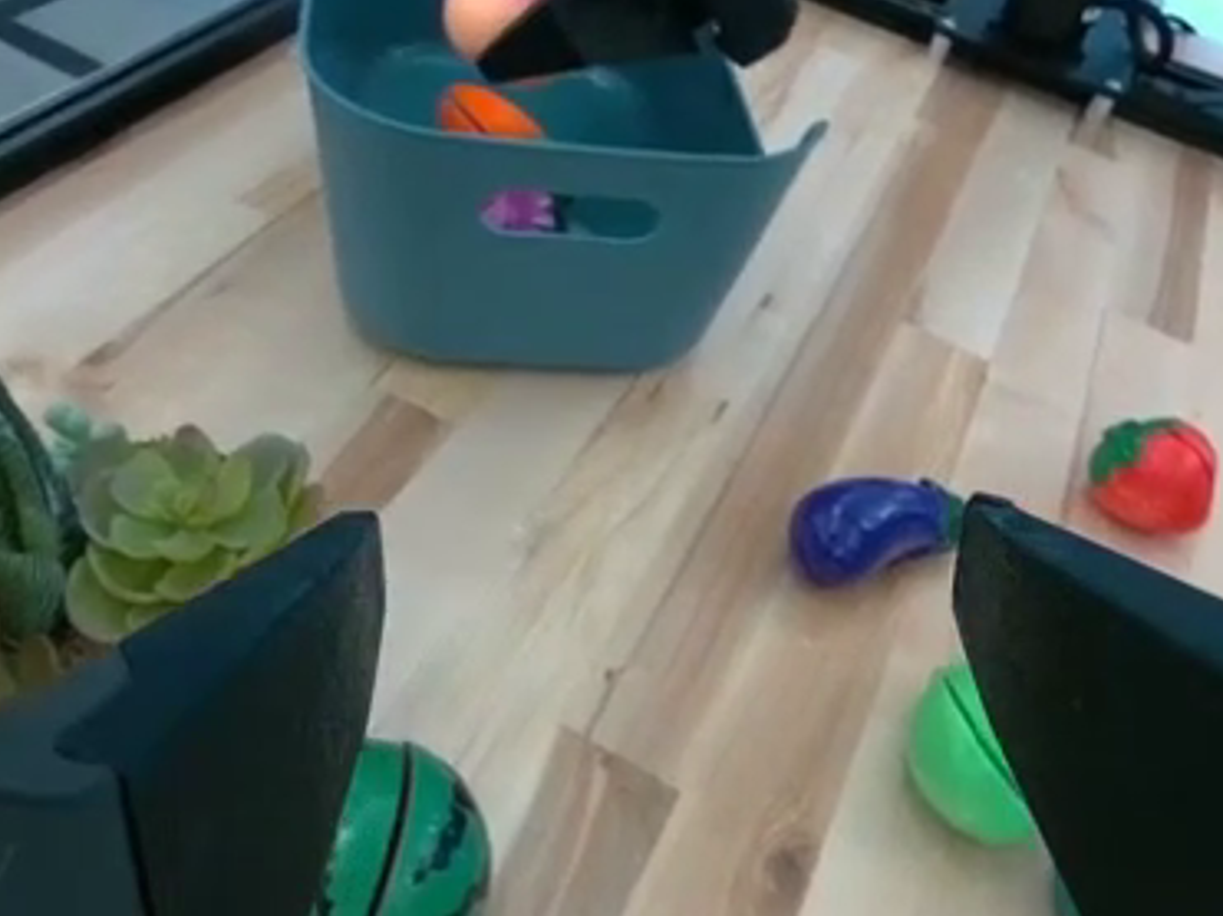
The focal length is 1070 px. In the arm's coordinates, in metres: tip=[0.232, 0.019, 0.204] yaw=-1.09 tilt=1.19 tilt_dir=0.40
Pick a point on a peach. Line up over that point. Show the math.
Peach: at (499, 4)
Spot straight below the gripper: below the image
Gap right in the image ~ -0.018 m
Gap up in the image ~ 0.314 m
Image right, in the arm's axes = (cos(yaw), sin(yaw)) = (cos(-1.09), sin(-1.09)) = (0.462, -0.887)
Image up, in the arm's axes = (-sin(yaw), cos(yaw)) = (0.887, 0.462)
Move = gap right * image right + gap up * image up = -0.018 * (0.462, -0.887) + 0.314 * (0.887, 0.462) = (0.270, 0.161) m
Goal = tip + move = (0.232, 0.019) + (0.270, 0.161) = (0.502, 0.180) m
Length of the move = sqrt(0.270**2 + 0.161**2) = 0.314 m
Lined up to begin with (within 0.02 m)? 0.314 >= 0.02, so no
